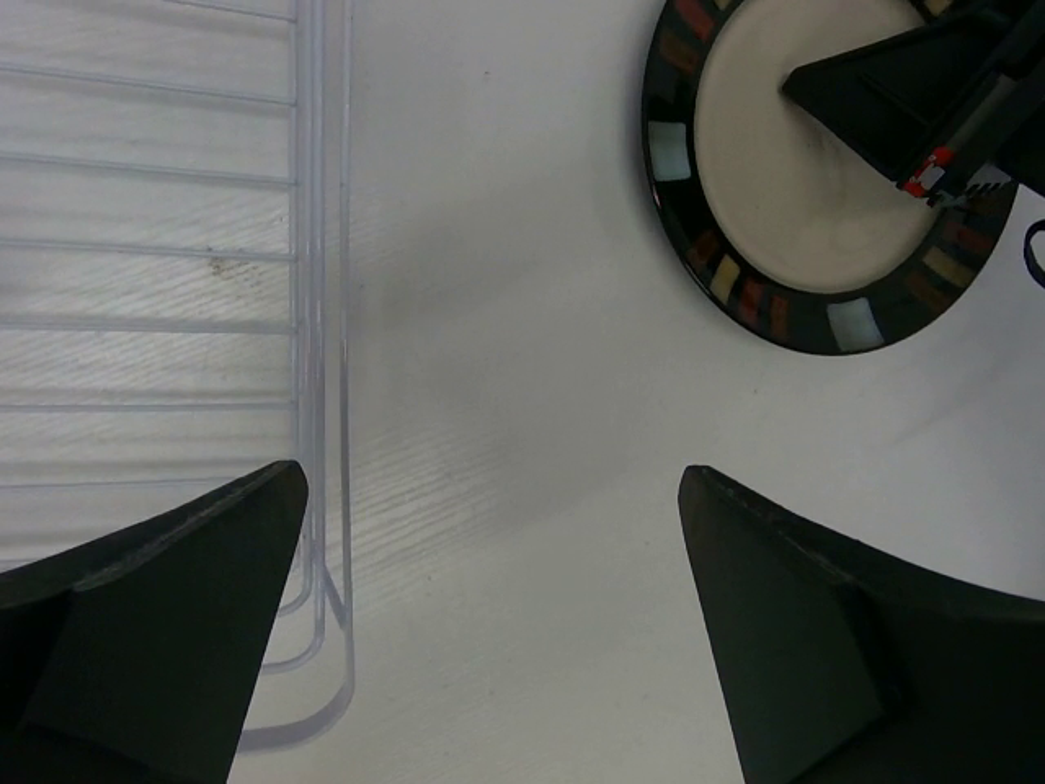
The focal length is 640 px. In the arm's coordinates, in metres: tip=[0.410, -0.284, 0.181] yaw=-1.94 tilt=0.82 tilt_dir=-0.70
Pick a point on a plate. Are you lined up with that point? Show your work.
Plate: pixel (768, 302)
Spot straight below the gripper: (395, 401)
Error right in the image ≈ 0.186 m
Error up in the image ≈ 0.046 m
Image right, in the arm's axes = (cos(yaw), sin(yaw)) = (cos(-1.94), sin(-1.94)) = (-0.361, -0.933)
Image up, in the arm's axes = (-sin(yaw), cos(yaw)) = (0.933, -0.361)
Move = error right × image right + error up × image up = 0.186 × (-0.361, -0.933) + 0.046 × (0.933, -0.361) = (-0.024, -0.190) m
Goal = tip + move = (0.410, -0.284) + (-0.024, -0.190) = (0.386, -0.474) m
Length of the move = √((-0.024)² + (-0.190)²) = 0.192 m
Lined up (within 0.02 m)? 0.192 ≥ 0.02, so no
